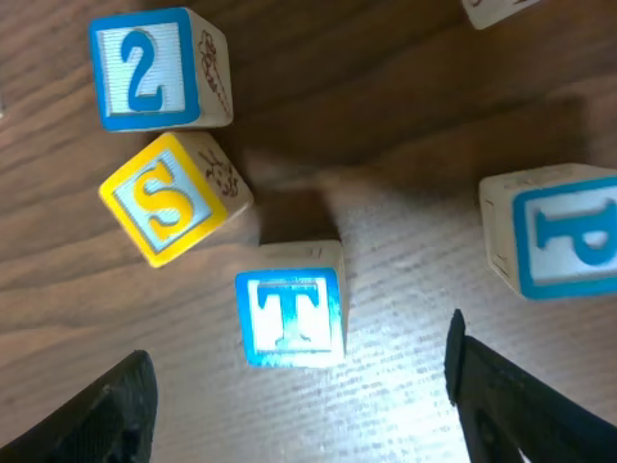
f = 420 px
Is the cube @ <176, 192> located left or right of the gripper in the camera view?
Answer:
left
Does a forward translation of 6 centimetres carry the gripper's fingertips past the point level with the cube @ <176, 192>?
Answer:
yes
